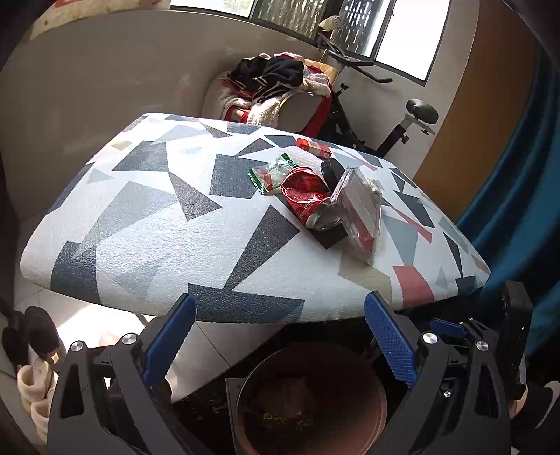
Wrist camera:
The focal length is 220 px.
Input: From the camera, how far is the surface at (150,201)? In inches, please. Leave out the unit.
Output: 10.2
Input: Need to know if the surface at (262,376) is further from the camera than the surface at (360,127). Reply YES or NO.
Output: NO.
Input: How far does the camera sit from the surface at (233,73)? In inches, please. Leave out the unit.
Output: 36.1
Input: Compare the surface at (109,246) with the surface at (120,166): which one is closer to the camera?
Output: surface at (109,246)
